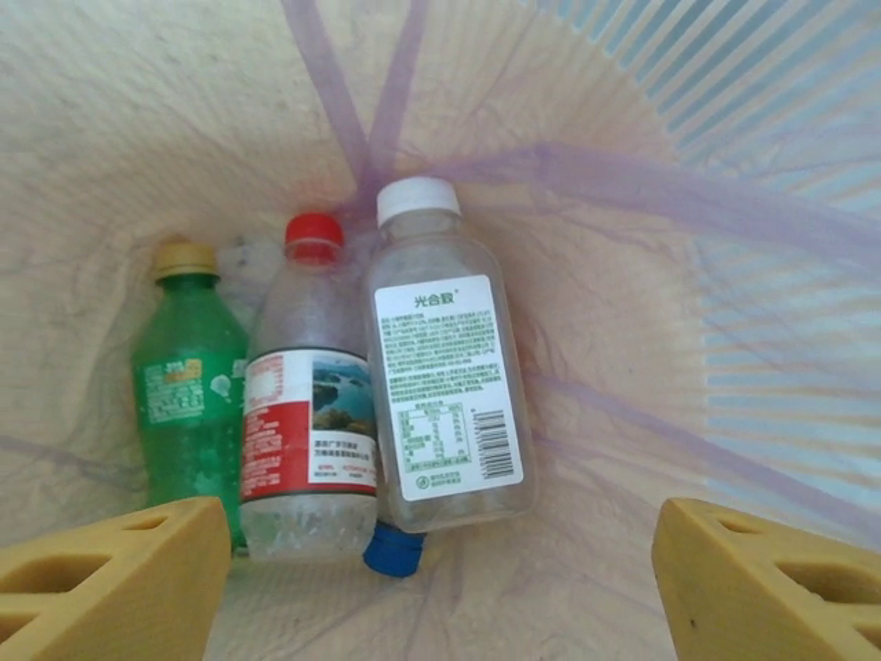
Operator: Sweeping across the image from its left edge, which of the white-capped bottle at (448, 386) or the green bottle at (190, 350) would the gripper draw level with first?
Robot: the green bottle
Operator: Sliding the green bottle at (190, 350) straight sideways in the image until it meets the white-capped bottle at (448, 386), which direction would it travel: right or left?
Robot: right
